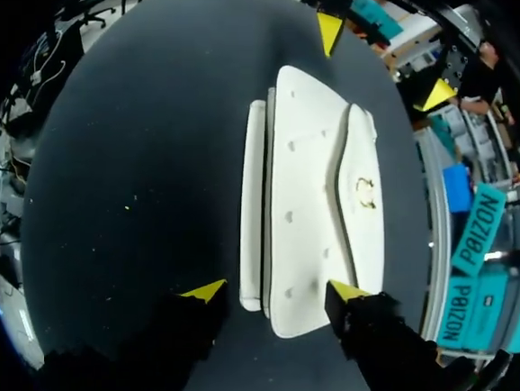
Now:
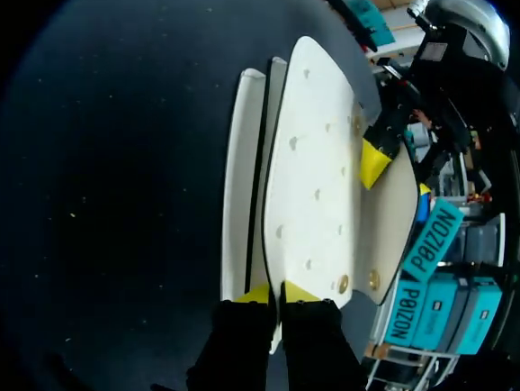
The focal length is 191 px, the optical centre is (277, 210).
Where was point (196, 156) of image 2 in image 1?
[220, 170]
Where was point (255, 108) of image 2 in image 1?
[262, 128]
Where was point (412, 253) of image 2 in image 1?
[460, 246]
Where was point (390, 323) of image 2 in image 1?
[441, 325]
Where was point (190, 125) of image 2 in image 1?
[212, 149]
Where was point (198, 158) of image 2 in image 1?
[221, 171]
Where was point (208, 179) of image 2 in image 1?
[230, 186]
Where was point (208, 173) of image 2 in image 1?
[230, 181]
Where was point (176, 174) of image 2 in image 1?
[206, 184]
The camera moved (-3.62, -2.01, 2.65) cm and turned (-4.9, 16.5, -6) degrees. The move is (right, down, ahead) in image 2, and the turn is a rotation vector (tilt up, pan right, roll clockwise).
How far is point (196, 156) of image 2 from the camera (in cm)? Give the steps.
Same point in image 1: (220, 170)
Lens distortion: too large to triangulate
Depth ≈ 10.2 cm
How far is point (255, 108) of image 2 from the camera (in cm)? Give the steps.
Same point in image 1: (262, 128)
Lens distortion: too large to triangulate
Depth ≈ 13.2 cm
